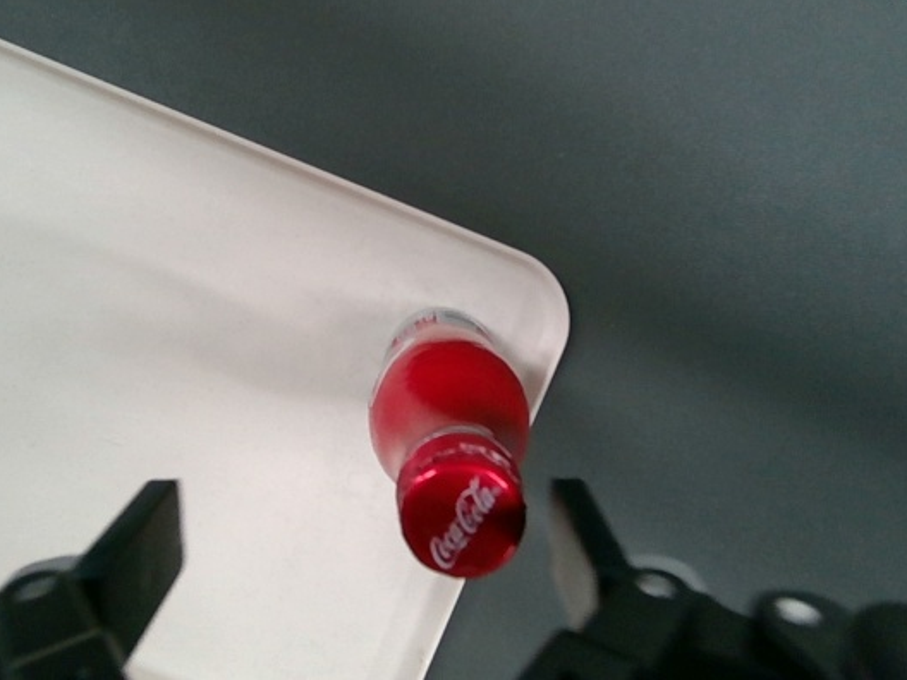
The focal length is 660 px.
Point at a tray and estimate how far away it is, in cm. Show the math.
Location: (103, 294)
Opposite edges: (48, 557), (222, 130)
Apparent size = √((222 − 48)² + (557 − 130)²) = 461 px
Real size ≈ 22.9 cm
Depth = focal length × real size ÷ apparent size = 660 × 22.9 ÷ 461 = 32.8 cm
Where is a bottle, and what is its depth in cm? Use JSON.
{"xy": [447, 409], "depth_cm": 19.6}
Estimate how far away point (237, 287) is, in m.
0.323
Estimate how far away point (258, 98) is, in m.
0.319
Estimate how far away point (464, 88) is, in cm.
31.9
